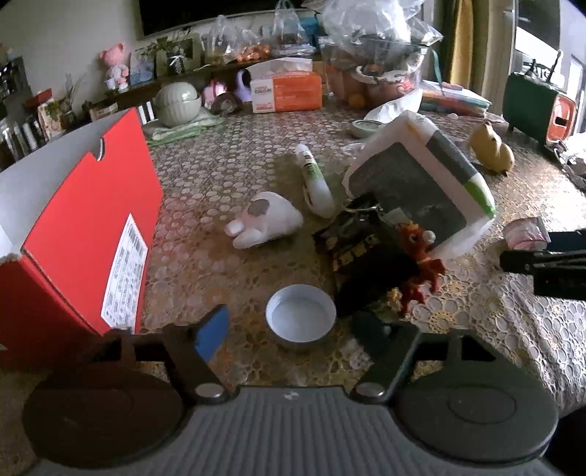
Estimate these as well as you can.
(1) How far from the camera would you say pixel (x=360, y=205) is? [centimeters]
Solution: 19.2 centimeters or so.
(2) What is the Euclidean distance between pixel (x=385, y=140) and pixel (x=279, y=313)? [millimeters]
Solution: About 153 millimeters.
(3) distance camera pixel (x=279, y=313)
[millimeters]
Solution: Around 154 millimeters.
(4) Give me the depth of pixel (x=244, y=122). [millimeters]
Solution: That's 439 millimeters.
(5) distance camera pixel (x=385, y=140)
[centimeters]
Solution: I'd say 19.8 centimeters.
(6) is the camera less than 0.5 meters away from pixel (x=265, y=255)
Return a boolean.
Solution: true
